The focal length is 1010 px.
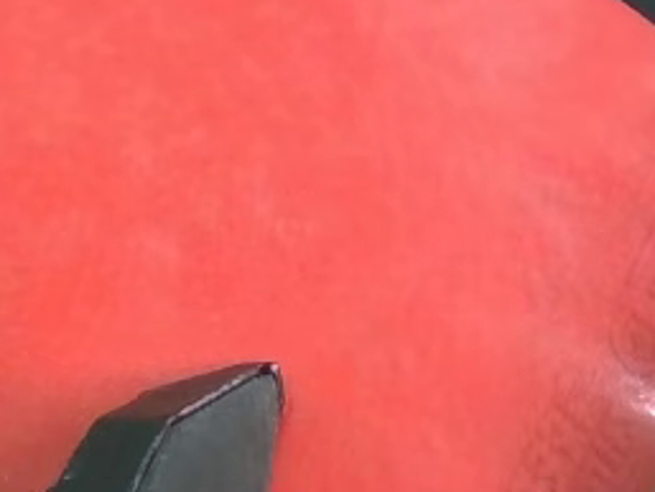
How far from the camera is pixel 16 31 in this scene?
0.124 metres

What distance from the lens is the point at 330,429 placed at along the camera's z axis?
10.7cm

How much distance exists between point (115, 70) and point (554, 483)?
0.071m

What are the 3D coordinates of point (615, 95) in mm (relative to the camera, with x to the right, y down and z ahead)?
(39, -20, 131)

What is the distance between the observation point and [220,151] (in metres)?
0.122

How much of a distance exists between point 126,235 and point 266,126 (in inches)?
0.88

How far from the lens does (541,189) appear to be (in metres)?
0.125

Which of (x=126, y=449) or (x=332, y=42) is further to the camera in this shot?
(x=332, y=42)

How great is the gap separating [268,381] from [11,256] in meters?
0.031

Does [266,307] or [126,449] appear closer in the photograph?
[126,449]

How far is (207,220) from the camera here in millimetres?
117

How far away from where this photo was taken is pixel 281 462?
10.5 centimetres

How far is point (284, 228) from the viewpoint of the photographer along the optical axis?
0.389 ft

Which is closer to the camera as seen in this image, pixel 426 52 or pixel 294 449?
pixel 294 449

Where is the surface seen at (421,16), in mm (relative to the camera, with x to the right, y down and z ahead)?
(13, -31, 136)

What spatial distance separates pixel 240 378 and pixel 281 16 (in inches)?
2.14

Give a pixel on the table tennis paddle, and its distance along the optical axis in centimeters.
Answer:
(85, 123), 12.0 centimeters

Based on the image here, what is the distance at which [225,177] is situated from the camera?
0.120 meters
